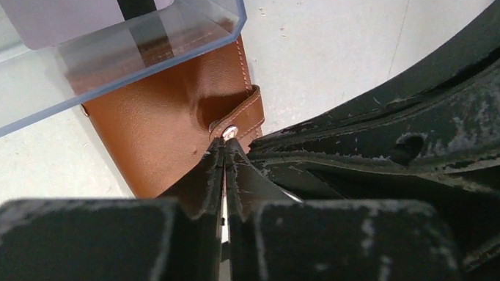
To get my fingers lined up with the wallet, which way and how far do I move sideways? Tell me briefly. Something like 1.3 inches to the left.
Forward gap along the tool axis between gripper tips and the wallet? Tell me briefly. 0.5 inches more.
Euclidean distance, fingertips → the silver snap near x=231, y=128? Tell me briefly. Estimated at 0.8 inches.
